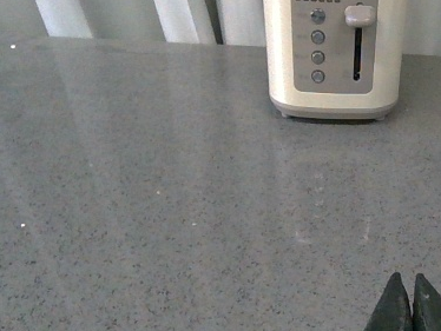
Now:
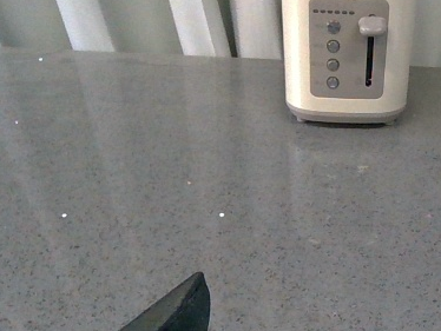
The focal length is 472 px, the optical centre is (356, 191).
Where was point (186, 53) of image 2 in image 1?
[168, 40]
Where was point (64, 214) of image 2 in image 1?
[23, 224]
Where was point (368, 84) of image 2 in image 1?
[356, 78]
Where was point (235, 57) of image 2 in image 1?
[220, 44]
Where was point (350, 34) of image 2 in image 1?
[336, 24]
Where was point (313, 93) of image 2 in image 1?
[297, 87]
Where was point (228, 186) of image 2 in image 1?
[203, 191]
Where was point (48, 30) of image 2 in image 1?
[22, 14]
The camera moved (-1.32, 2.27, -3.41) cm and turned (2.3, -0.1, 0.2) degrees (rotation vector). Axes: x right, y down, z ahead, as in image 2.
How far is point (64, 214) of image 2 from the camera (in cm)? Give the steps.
In image 1: (23, 224)
Lens distortion: too large to triangulate
Estimated depth ~ 42.2 cm
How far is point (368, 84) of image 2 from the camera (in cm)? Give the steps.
In image 1: (356, 78)
Lens distortion: small
Corrected for the turn = (356, 78) rotated by (-2.3, 0.1, -0.2) degrees = (356, 98)
Shift in y = 98 - 84 = 14 px
Pixels from centre = 98 - 191 = -93 px
Depth = (focal length * move down - pixels from centre * move ahead) / shift = (472 * 2.27 - (-93) * (-3.41)) / 14 = (1071.44 - 317.13) / 14 = 754.31 / 14 = 53.9 cm
